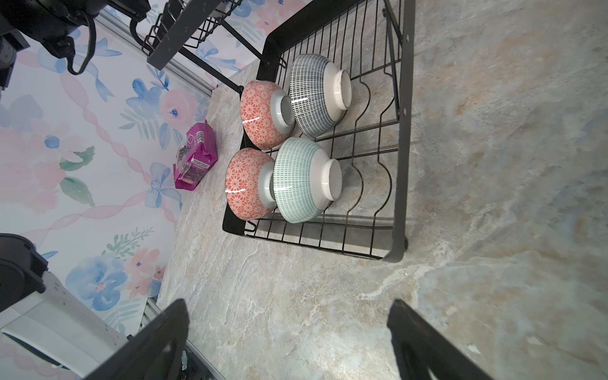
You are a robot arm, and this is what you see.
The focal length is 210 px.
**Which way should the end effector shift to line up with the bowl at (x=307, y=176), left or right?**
Right.

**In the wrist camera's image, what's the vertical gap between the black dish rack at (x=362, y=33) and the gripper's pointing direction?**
15 cm up.

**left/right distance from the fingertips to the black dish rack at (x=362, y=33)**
12 cm to the right.

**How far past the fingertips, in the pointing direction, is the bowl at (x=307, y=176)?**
Approximately 17 cm.

